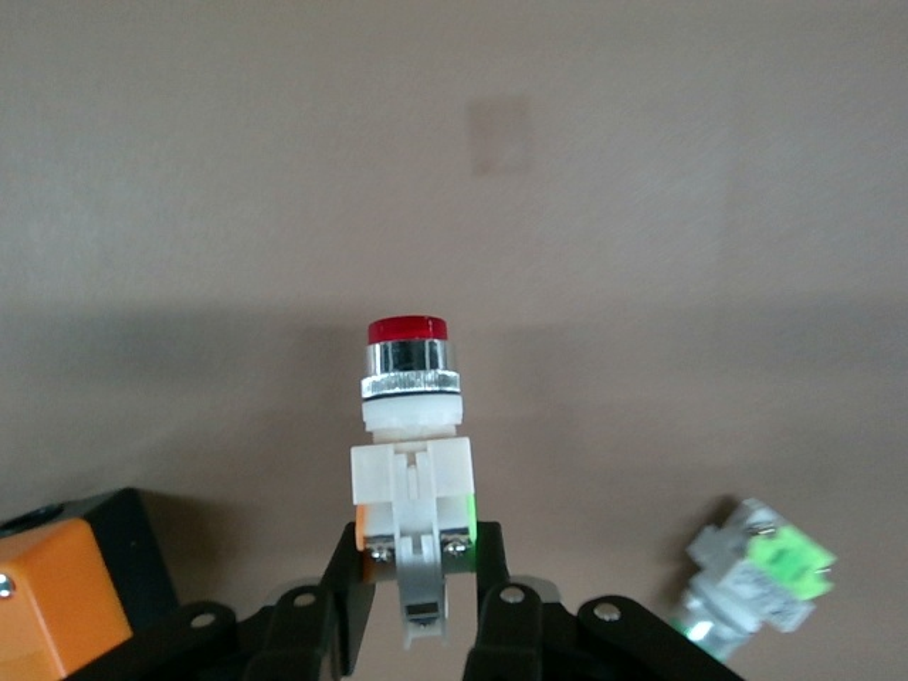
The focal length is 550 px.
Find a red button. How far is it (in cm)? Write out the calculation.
Pixel: (414, 327)
Endpoints: (368, 331), (446, 326)
Apparent size = √((446 - 368)² + (331 - 326)²) = 78 px
Real size ≈ 2.2 cm
Distance from the camera = focal length × real size / apparent size = 550 × 2.2 / 78 = 15.5 cm
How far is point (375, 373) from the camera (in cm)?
14.7
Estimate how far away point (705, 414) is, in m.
0.233
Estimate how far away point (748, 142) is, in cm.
21.8
